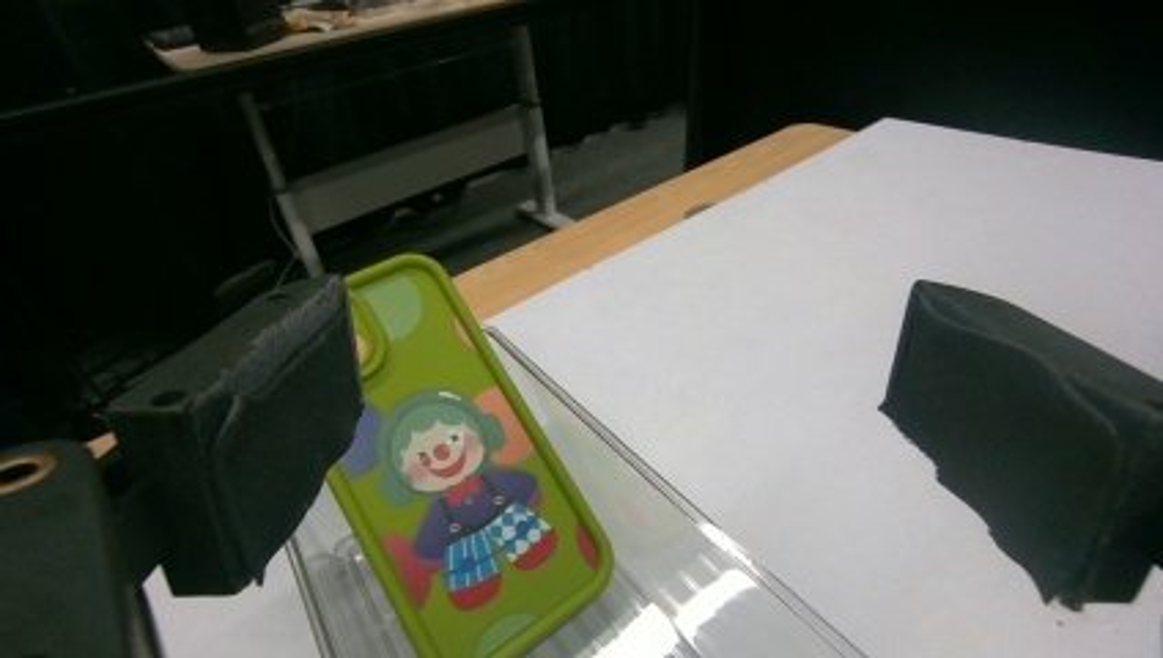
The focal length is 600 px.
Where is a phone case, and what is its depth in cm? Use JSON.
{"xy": [473, 525], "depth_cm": 21.1}
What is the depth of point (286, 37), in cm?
103.0
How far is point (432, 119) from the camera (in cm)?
175.4
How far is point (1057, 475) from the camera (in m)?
0.07
